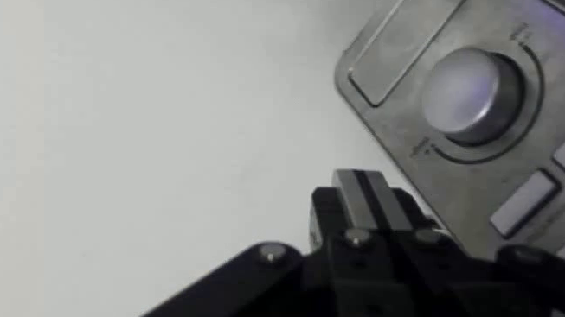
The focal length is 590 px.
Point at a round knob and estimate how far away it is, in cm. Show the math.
Position in the image: (464, 95)
Opposite edges: (433, 66), (512, 122)
Size in pixels = sqrt((512 - 433)^2 + (122 - 66)^2) = 97 px
Real size ≈ 3.3 cm
Distance from the camera = focal length * real size / size in pixels = 590 * 3.3 / 97 = 20.1 cm
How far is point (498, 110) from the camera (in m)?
0.188
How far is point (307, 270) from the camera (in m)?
0.125
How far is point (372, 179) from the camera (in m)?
0.165
